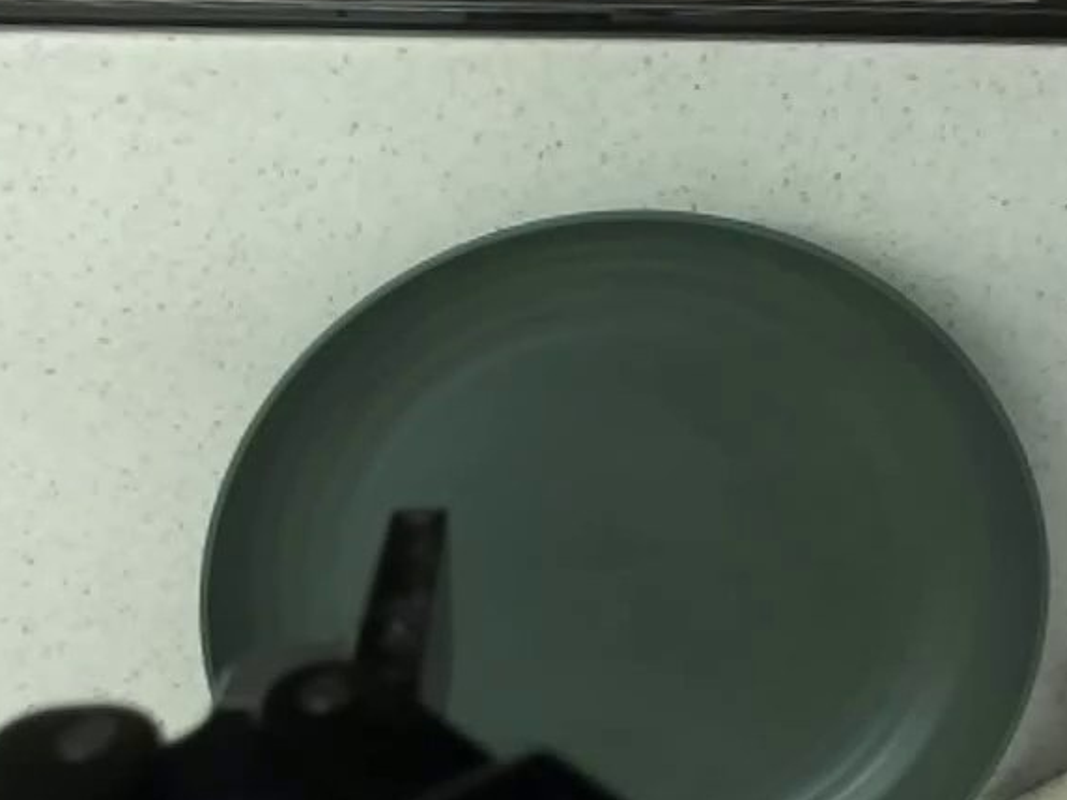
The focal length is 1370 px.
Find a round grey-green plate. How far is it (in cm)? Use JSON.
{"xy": [703, 438], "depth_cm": 42.4}
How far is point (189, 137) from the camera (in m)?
0.397
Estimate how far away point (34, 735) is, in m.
0.107
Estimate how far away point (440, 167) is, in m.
0.400
